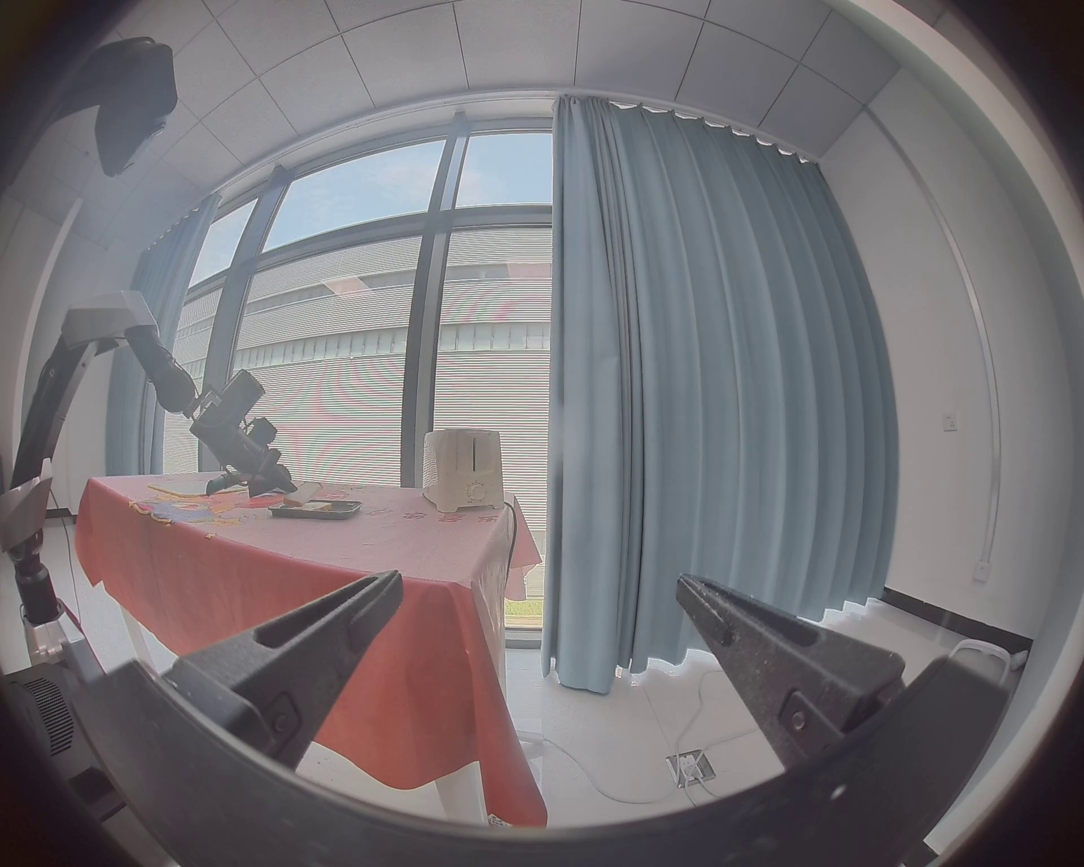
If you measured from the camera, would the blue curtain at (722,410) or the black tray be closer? The black tray.
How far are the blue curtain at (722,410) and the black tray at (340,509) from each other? Approx. 118.9 centimetres.
